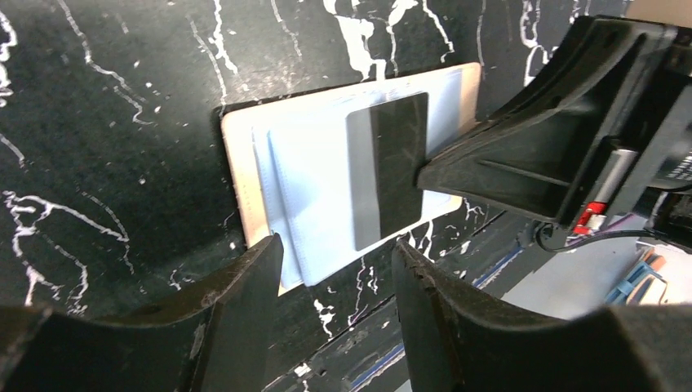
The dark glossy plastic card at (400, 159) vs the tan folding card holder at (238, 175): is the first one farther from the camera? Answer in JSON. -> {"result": true}
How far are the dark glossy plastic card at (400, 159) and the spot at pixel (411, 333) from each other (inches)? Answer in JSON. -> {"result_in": 4.5}
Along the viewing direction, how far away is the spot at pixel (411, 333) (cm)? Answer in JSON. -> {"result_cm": 10.7}
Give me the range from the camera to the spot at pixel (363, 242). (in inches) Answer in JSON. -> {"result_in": 8.4}
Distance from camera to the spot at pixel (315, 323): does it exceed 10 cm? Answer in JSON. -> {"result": true}
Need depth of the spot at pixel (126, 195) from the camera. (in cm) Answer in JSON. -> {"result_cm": 13.9}
